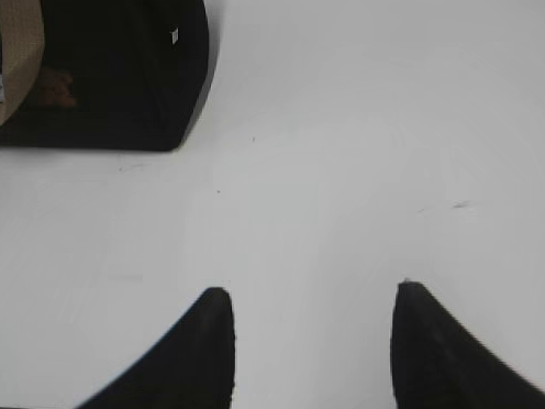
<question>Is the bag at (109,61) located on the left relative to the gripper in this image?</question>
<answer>yes</answer>
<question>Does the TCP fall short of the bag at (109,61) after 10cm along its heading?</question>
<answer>yes</answer>
